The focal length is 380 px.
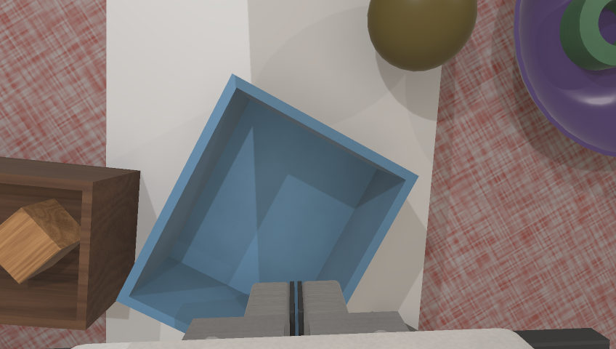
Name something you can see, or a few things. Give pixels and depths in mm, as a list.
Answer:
- bin [263,211]: 278 mm
- cube [36,238]: 237 mm
- ball [421,31]: 213 mm

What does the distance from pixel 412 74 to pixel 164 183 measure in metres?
0.198

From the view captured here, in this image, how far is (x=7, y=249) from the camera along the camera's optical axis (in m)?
0.237

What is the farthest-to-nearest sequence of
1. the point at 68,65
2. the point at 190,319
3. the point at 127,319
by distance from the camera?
the point at 127,319, the point at 68,65, the point at 190,319

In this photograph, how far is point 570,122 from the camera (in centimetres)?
26.3

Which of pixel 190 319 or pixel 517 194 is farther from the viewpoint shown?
pixel 517 194

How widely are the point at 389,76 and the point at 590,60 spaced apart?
0.456 feet

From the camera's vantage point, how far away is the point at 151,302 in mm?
215

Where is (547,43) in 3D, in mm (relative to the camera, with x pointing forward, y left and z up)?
(275, -174, 96)

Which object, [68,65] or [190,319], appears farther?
[68,65]

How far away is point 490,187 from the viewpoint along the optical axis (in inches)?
11.35

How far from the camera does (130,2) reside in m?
0.262

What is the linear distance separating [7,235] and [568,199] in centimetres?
39.5

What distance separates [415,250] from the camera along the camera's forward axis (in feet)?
0.953

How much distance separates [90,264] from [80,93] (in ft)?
0.415

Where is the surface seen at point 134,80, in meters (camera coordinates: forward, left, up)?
(0.267, 0.122, 0.066)

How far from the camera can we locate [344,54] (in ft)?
0.894

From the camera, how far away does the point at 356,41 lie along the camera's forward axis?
27.2 cm
